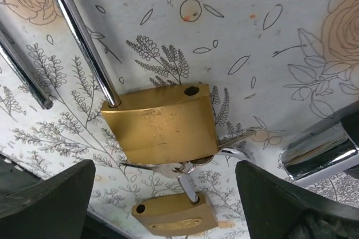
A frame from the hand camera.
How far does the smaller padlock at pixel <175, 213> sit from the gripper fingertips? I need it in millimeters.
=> 77 millimeters
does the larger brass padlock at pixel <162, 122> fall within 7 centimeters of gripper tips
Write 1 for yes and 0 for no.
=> 1
